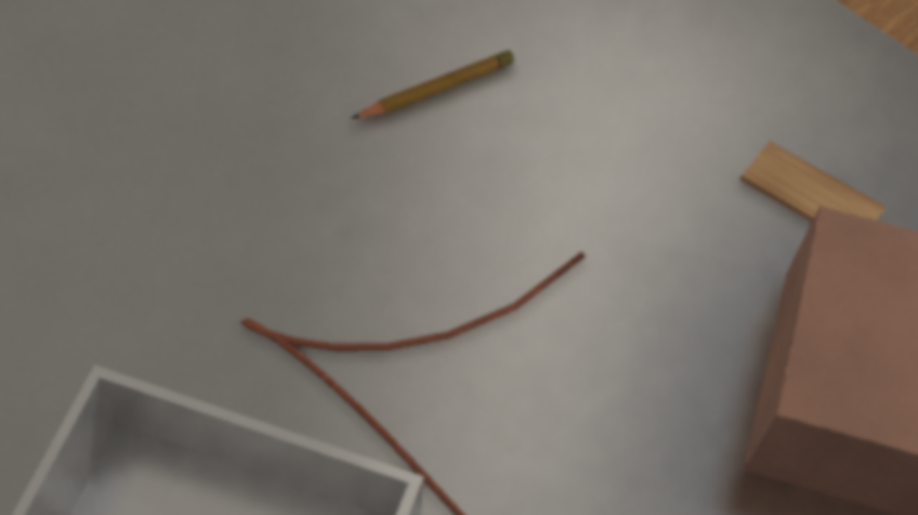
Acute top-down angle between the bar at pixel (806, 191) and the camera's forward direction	57°
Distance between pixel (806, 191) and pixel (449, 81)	22.7 centimetres
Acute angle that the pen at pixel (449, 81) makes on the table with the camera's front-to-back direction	58°
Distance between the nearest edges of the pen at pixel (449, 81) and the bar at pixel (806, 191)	16.0 centimetres
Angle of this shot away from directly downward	34°
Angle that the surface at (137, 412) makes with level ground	90°
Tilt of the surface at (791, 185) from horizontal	0°
